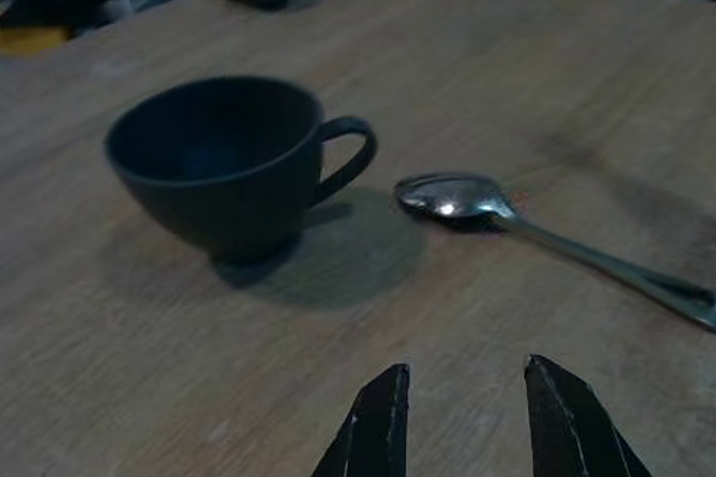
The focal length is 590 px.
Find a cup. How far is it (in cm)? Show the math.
Pixel: (216, 154)
Opposite edges: (158, 221), (301, 88)
Apparent span = sqrt((301 - 158)^2 + (221 - 88)^2) = 195 px
True span: about 9.4 cm
Distance = focal length * true span / apparent span = 590 * 9.4 / 195 = 28.4 cm
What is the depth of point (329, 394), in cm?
23.8
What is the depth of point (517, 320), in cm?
26.4
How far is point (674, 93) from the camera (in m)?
0.41
